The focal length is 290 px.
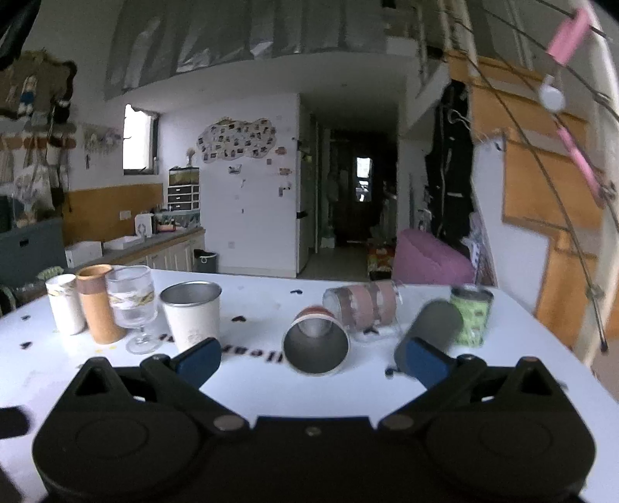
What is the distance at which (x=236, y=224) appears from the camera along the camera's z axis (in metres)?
2.961

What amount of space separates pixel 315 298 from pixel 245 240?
8.355 ft

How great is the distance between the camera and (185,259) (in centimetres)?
270.0

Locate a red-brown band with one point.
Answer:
[314,311]

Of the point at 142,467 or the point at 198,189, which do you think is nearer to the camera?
the point at 142,467

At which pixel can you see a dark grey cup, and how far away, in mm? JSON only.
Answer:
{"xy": [433, 329], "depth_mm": 333}

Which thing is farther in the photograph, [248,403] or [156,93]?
[156,93]

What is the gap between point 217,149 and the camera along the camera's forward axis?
9.104ft

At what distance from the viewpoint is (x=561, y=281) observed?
425 millimetres

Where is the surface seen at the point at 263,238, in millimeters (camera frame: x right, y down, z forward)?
(-554, -316, 2962)

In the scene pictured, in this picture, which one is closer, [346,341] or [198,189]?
[346,341]

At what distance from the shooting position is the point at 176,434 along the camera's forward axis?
46 mm

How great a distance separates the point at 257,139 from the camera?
2.701 m

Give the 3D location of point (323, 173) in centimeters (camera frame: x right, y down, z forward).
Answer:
(9.4, -138.4, 405.0)

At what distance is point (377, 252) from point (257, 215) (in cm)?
130.5

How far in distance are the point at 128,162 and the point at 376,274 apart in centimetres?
283.2

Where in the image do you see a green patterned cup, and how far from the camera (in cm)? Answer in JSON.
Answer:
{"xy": [470, 315], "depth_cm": 37.3}

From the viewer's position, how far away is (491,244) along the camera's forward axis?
2.368 ft

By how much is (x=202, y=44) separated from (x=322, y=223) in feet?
9.597

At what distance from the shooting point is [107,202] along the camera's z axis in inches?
82.96
